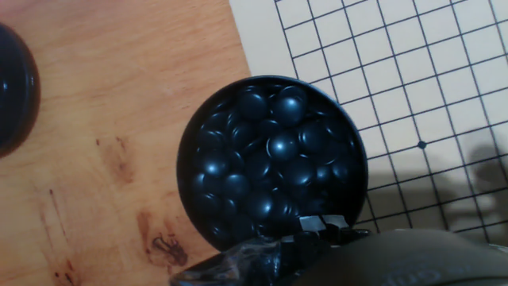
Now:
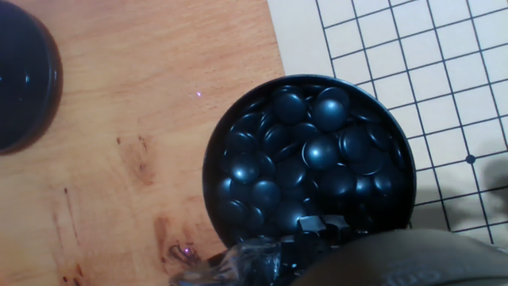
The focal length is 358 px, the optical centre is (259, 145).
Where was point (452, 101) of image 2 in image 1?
[403, 92]
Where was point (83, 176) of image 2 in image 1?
[67, 178]
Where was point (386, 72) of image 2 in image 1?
[343, 69]
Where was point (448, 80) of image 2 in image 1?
[399, 74]
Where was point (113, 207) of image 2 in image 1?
[97, 205]
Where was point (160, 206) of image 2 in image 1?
[142, 201]
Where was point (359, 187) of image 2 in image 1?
[319, 176]
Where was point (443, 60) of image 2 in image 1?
[393, 55]
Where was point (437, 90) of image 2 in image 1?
[389, 83]
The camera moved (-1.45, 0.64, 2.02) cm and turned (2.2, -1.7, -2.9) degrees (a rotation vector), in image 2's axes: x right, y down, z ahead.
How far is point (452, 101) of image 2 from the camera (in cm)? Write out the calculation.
In image 1: (403, 92)
Lens distortion: small
Without the rotation = (403, 92) rotated by (-2.2, 1.7, 2.9) degrees = (417, 113)
Shift in x = 417 - 452 = -35 px
Pixels from centre = 417 - 259 = 158 px
Depth = (focal length · move right - pixels from centre · move ahead) / shift = (358 · (-1.45) - 158 · 2.02) / (-35) = (-519.1 - 319.16) / (-35) = -838.26 / (-35) = 24.0 cm
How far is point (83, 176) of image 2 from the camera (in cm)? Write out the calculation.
In image 1: (67, 178)
Lens distortion: small
Without the rotation = (67, 178) rotated by (-2.2, 1.7, 2.9) degrees = (78, 182)
Shift in y = 182 - 176 = 6 px, too small to triangulate
Depth ≈ 30.5 cm
